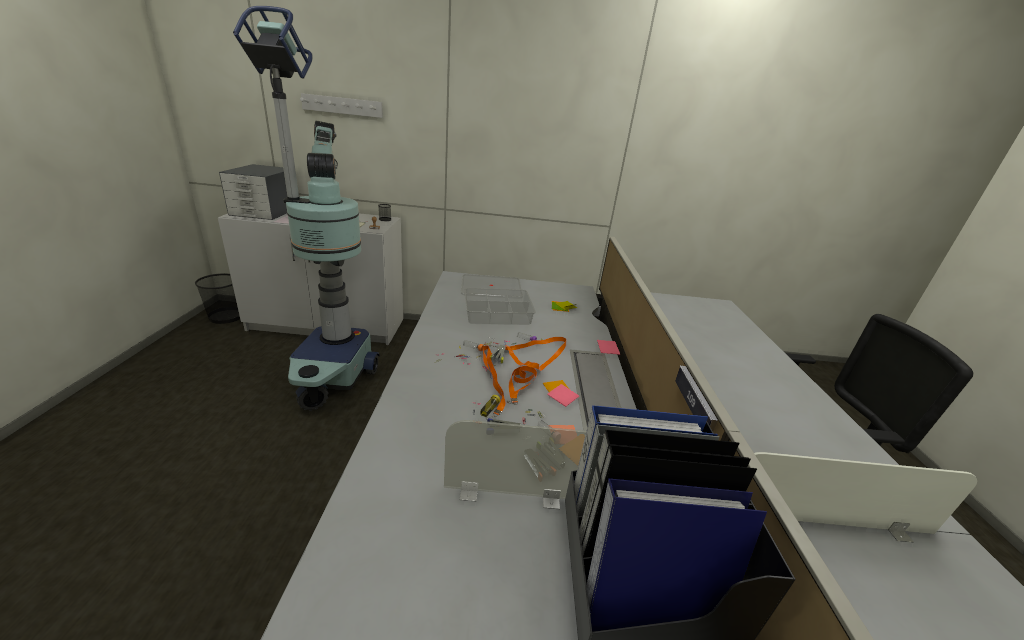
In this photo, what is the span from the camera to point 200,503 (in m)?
1.751

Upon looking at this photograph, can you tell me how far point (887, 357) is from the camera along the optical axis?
179.7 centimetres

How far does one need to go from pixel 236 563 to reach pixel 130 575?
0.333 meters

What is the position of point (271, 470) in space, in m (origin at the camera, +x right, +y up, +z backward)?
(-1.099, -0.687, -1.931)

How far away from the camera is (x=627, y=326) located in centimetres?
172.1

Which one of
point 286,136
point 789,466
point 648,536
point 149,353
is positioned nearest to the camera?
point 648,536

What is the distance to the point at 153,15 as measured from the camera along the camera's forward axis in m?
2.460

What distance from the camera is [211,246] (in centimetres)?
310.2

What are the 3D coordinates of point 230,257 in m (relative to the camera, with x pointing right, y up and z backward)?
(-1.780, 0.395, -2.673)

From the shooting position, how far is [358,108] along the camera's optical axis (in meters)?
2.631

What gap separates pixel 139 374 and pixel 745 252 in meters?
3.918

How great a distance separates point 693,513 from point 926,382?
1615mm

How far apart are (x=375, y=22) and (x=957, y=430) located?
391.7 cm

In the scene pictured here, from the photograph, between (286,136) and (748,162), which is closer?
(286,136)

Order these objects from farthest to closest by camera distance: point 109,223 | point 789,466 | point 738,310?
point 109,223 > point 738,310 > point 789,466

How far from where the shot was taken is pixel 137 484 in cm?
180.1

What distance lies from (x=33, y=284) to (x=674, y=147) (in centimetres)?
350.5

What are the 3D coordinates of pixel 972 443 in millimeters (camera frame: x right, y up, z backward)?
(2369, -635, -2175)

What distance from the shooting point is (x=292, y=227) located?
6.920 ft

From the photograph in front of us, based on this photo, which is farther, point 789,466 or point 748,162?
point 748,162

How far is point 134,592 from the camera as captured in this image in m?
1.436

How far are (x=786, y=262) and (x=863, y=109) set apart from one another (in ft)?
3.258

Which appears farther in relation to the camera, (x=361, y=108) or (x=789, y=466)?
(x=361, y=108)
